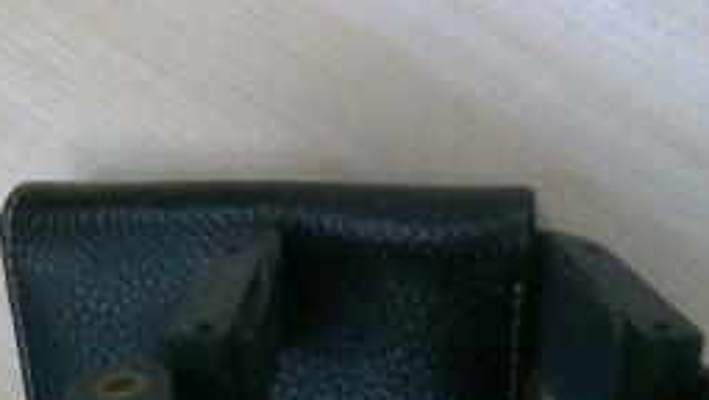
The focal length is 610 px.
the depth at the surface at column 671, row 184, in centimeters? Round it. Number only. 10
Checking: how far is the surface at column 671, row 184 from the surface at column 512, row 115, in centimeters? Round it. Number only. 3
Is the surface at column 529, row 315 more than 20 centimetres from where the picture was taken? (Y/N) N.
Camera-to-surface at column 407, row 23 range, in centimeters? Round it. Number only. 11
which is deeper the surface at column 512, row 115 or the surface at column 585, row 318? surface at column 512, row 115
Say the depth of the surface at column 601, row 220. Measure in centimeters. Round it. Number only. 11
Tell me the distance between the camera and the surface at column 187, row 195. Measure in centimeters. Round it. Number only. 9
